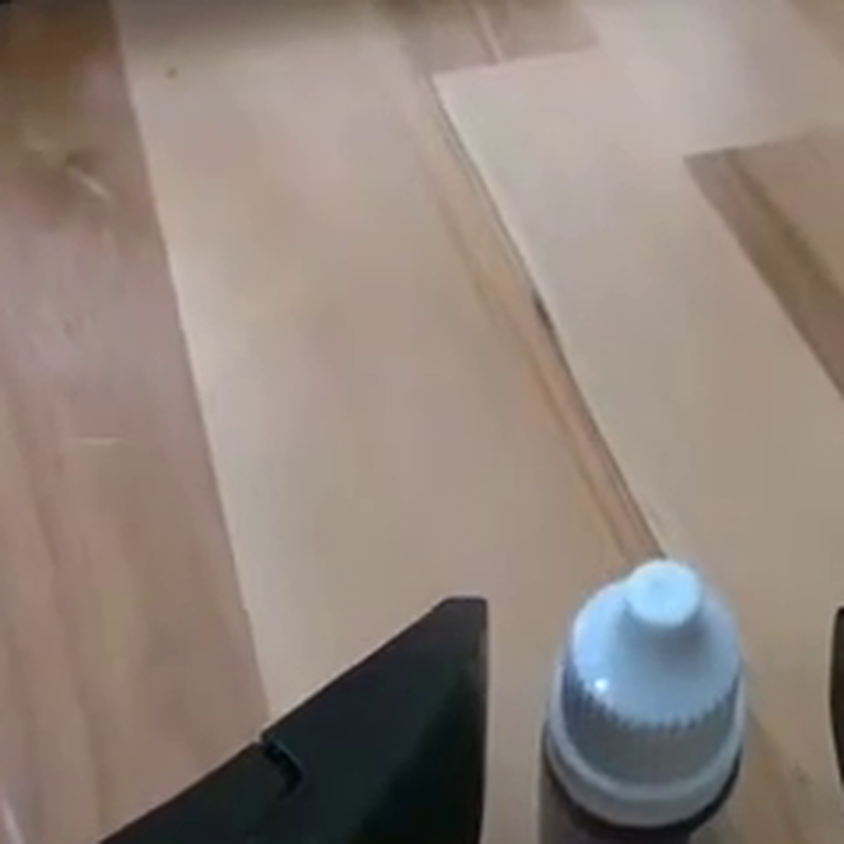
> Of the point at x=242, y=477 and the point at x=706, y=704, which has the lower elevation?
The point at x=242, y=477 is lower.
